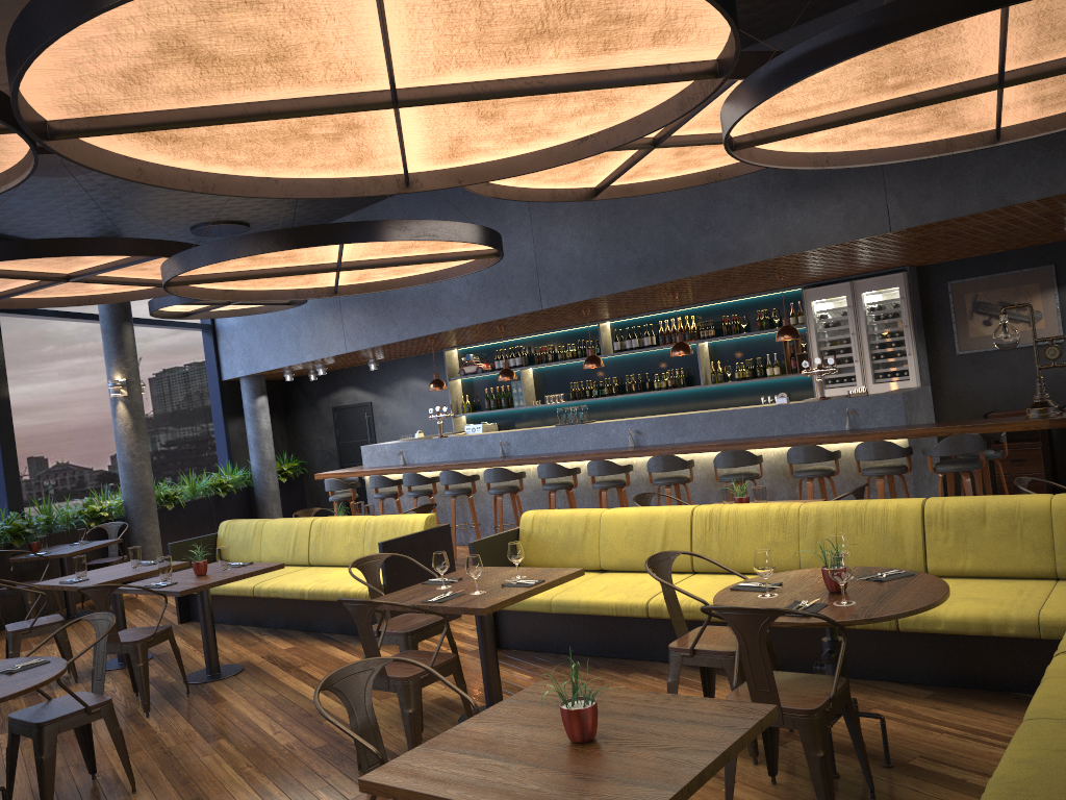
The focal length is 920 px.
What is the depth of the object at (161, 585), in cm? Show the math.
Opposite edges: (140, 585), (174, 585)
True span ~ 25.0 cm
Span in the image = 174 - 140 = 34 px
Depth = focal length * true span / span in the image = 920 * 25.0 / 34 = 676.5 cm
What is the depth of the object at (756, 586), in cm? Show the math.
Opposite edges: (729, 586), (781, 587)
True span ~ 24.5 cm
Span in the image = sqrt((781 - 729)**2 + (587 - 586)**2) = 52 px
Depth = focal length * true span / span in the image = 920 * 24.5 / 52 = 433.5 cm
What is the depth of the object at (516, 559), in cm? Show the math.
Opposite edges: (516, 540), (516, 580)
True span ~ 23.0 cm
Span in the image = 580 - 540 = 40 px
Depth = focal length * true span / span in the image = 920 * 23.0 / 40 = 529.0 cm
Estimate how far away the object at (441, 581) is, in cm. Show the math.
Opposite edges: (425, 581), (459, 581)
True span ~ 20.4 cm
Span in the image = 459 - 425 = 34 px
Depth = focal length * true span / span in the image = 920 * 20.4 / 34 = 552.0 cm
